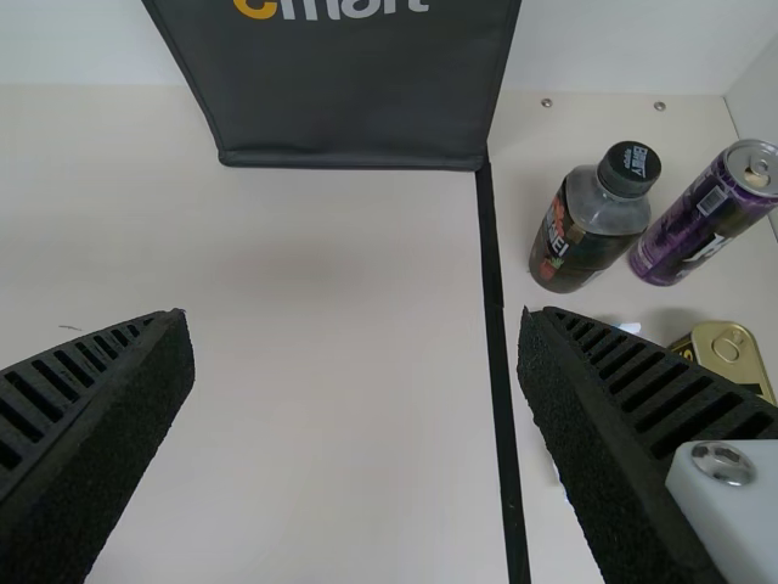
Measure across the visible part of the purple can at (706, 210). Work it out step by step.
Actual size ≈ 5.7 cm
Edges: (689, 188), (730, 241)
Size in pixels = sqrt((730 - 689)^2 + (241 - 188)^2) = 67 px
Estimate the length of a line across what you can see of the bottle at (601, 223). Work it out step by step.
Actual size ≈ 7.8 cm
Edges: (562, 183), (627, 249)
Size in pixels = sqrt((627 - 562)^2 + (249 - 183)^2) = 93 px
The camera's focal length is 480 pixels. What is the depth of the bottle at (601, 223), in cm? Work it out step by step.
Depth = focal length * actual size / size in pixels = 480 * 7.8 / 93 = 40.3 cm
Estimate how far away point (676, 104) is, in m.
0.60
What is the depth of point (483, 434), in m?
0.42
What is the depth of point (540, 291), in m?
0.49
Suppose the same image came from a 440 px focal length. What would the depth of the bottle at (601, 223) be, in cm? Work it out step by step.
Depth = focal length * actual size / size in pixels = 440 * 7.8 / 93 = 36.9 cm
